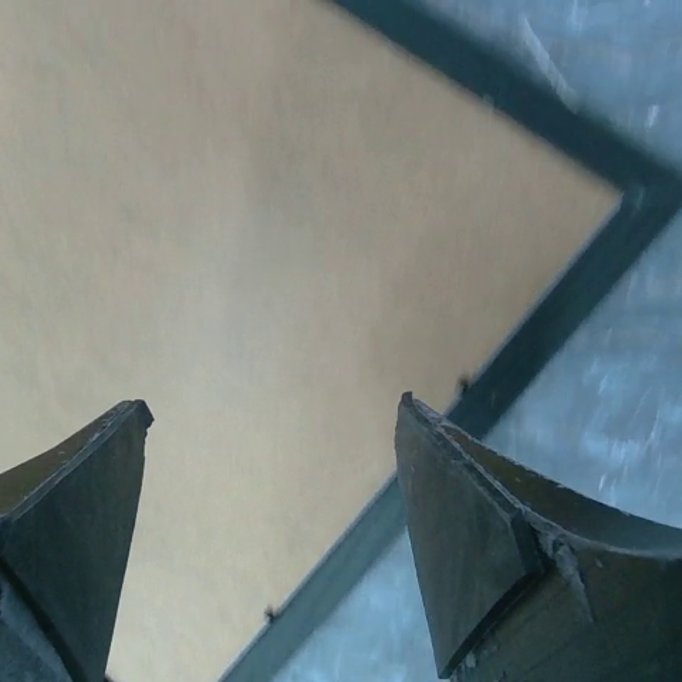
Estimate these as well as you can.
The side-to-side move that centers the gripper on the backing board @ (145, 213) is 5.5 cm to the left.
The approach-axis offset between the TCP and the backing board @ (145, 213) is 13.0 cm.
